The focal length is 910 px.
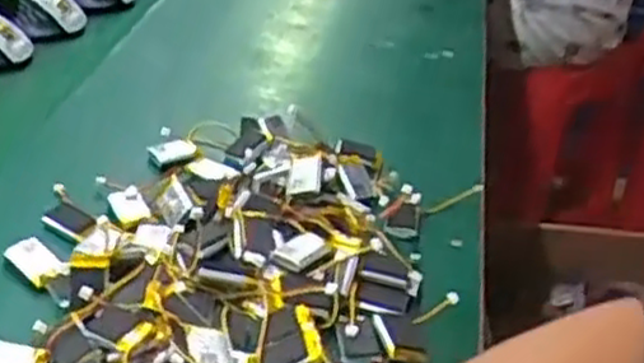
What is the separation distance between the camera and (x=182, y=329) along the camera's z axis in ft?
1.419

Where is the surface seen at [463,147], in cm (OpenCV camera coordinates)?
(14.7, -3.6, 97.1)

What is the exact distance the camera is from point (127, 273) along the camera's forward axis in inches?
18.63

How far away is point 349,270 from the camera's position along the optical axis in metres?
0.489

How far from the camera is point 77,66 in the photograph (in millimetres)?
746

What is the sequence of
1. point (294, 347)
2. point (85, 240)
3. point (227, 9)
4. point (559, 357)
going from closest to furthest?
point (559, 357), point (294, 347), point (85, 240), point (227, 9)

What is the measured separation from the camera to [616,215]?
2.184 meters

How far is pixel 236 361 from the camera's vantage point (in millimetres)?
432

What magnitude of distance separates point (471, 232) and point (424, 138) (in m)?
0.370

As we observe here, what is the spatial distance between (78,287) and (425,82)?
1.609 feet

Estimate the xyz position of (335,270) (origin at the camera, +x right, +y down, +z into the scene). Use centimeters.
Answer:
(0.7, 4.7, 48.9)

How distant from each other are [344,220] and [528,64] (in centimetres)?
122.7

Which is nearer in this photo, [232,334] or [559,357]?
[559,357]

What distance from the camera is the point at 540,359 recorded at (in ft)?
1.253

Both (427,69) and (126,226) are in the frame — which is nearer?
(126,226)

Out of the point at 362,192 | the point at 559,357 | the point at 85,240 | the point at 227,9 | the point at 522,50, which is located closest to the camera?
the point at 559,357

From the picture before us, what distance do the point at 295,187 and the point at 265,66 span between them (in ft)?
0.811

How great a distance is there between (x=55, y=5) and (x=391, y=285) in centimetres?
42.7

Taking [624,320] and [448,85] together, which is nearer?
[624,320]

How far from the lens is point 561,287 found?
126.5 cm

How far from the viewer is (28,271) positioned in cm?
47.5

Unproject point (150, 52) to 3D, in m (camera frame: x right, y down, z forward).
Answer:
(-0.143, -0.108, 0.751)

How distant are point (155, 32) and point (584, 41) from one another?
3.591ft
